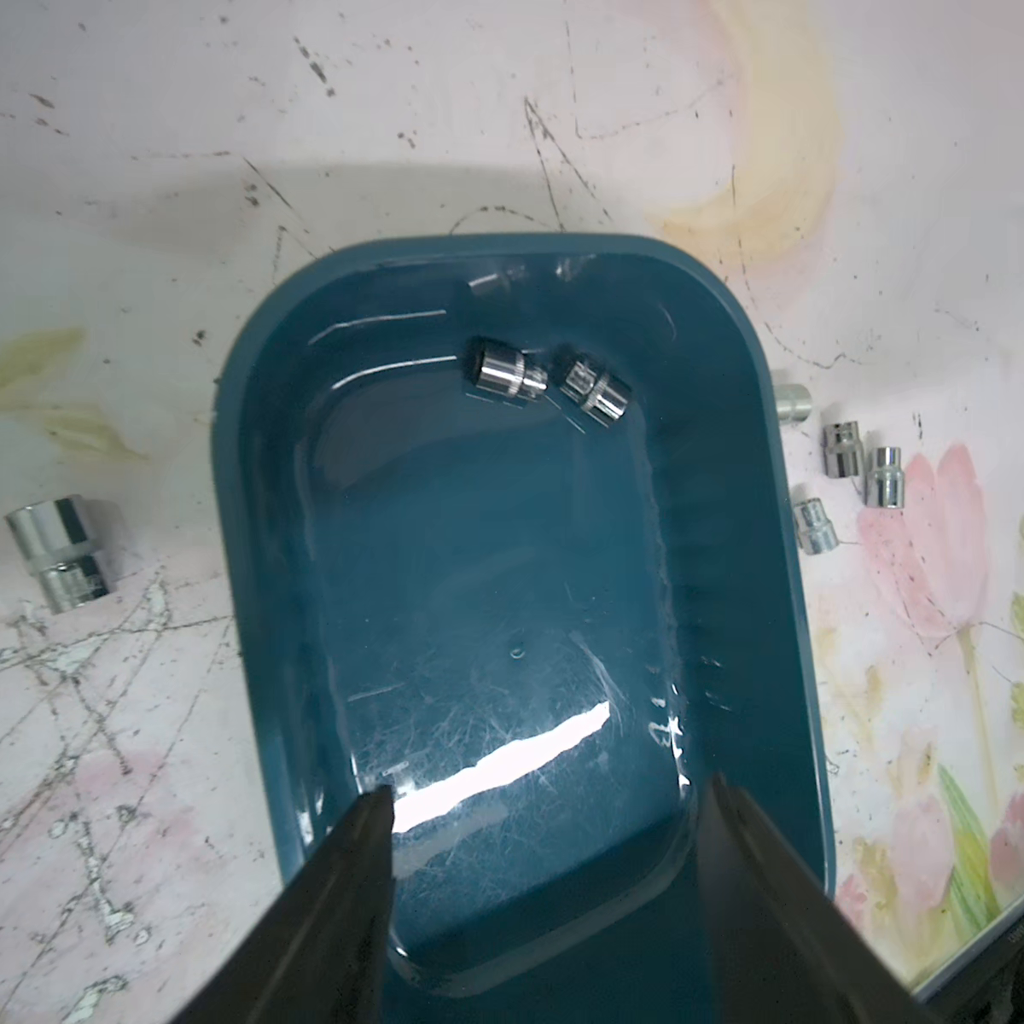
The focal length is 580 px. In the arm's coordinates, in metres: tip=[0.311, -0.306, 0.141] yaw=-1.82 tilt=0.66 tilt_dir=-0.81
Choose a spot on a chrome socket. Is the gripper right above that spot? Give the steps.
Chrome socket: at (52, 531)
Spot straight below the gripper: (421, 672)
Offset right in the image ≈ -0.105 m
Offset up in the image ≈ 0.047 m
Image right, in the arm's axes = (cos(yaw), sin(yaw)) = (cos(-1.82), sin(-1.82)) = (-0.247, -0.969)
Image up, in the arm's axes = (-sin(yaw), cos(yaw)) = (0.969, -0.247)
Move = offset right · image right + offset up · image up = -0.105 · (-0.247, -0.969) + 0.047 · (0.969, -0.247) = (0.071, 0.090) m
New position = tip + move = (0.311, -0.306) + (0.071, 0.090) = (0.382, -0.216) m
Length of the move = √(0.071² + 0.090²) = 0.115 m
Lined up (within 0.02 m)? 0.115 ≥ 0.02, so no
